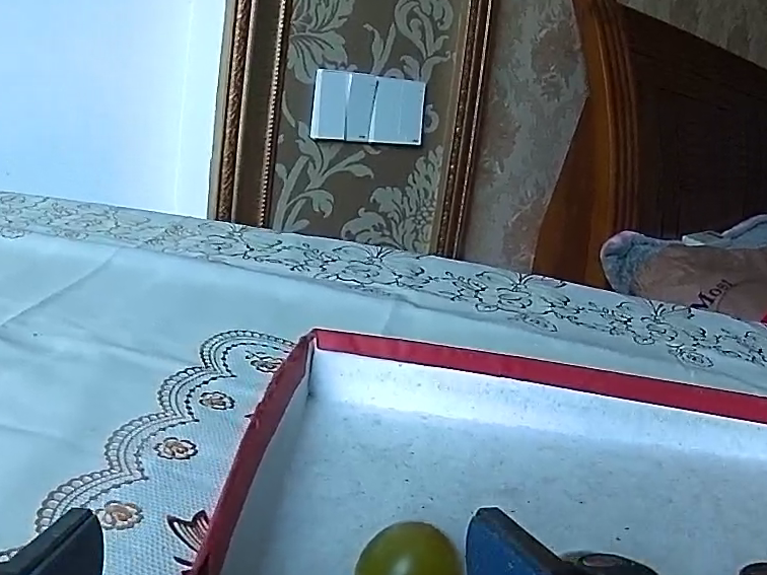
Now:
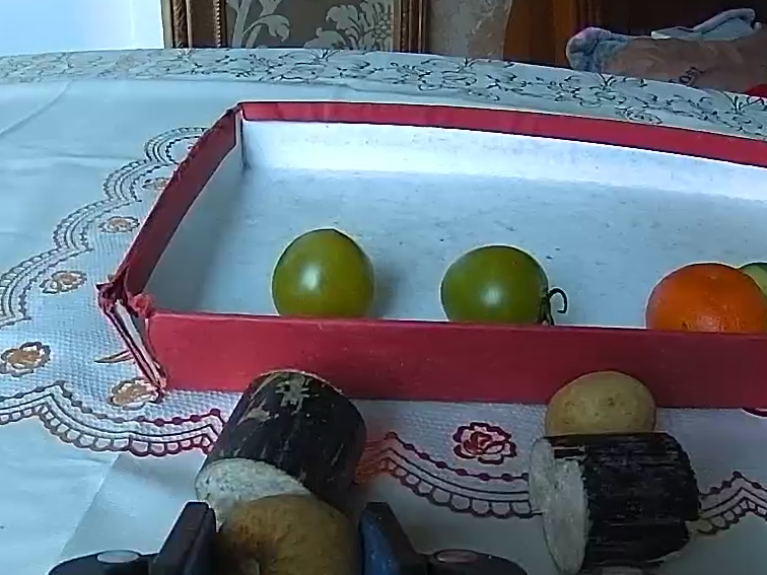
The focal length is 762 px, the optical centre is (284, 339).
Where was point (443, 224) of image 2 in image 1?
[511, 492]
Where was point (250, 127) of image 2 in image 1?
[321, 356]
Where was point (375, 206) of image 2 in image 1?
[443, 463]
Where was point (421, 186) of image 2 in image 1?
[489, 440]
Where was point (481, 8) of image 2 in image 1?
[520, 200]
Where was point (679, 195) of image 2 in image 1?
[737, 462]
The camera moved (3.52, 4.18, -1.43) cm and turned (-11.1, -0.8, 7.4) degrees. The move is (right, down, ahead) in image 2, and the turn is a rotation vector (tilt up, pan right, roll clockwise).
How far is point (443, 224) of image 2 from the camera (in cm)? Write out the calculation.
Match in image 1: (511, 492)
Lens distortion: too large to triangulate
Estimated depth ≈ 32.8 cm
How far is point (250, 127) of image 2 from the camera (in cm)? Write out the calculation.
Match in image 1: (321, 356)
Lens distortion: small
Without the rotation = (321, 356) rotated by (11.1, 0.8, -7.4) degrees = (325, 202)
Parallax in x = 325 - 250 = 75 px
Pixels from centre = 325 - 284 = 41 px
Depth = (focal length × move right - pixels from centre × move ahead) / parallax = (762 × 3.52 - 41 × (-1.43)) / 75 = (2682.24 - (-58.63)) / 75 = 2740.87 / 75 = 36.5 cm
